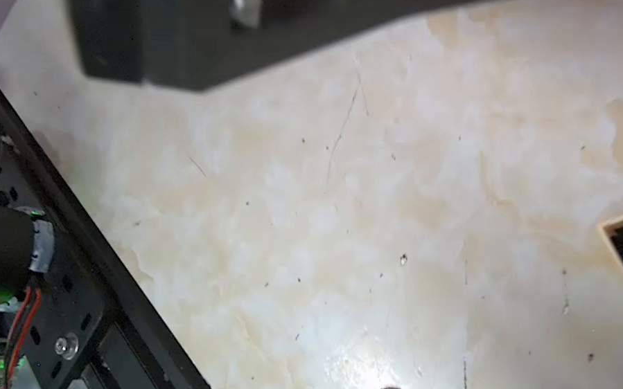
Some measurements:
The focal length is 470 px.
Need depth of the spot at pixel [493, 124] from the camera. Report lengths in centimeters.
21 cm

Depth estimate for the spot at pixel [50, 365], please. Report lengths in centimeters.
33 cm

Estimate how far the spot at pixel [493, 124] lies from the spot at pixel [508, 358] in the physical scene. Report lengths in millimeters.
99 mm

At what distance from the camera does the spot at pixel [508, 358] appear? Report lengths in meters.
0.18 m

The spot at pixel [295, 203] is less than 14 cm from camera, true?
nope

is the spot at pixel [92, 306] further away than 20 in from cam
nope

